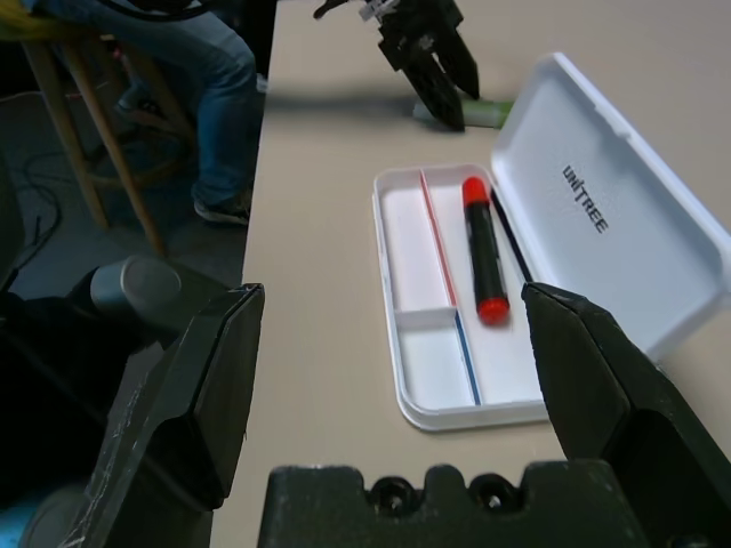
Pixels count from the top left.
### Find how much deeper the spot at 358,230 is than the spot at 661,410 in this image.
approx. 24.9 centimetres

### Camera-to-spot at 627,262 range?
approx. 20.2 centimetres

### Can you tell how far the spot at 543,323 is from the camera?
approx. 11.1 centimetres

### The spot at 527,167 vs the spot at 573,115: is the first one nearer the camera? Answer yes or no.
no

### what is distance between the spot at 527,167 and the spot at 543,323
approx. 20.0 centimetres

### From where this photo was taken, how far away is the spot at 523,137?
approx. 28.8 centimetres

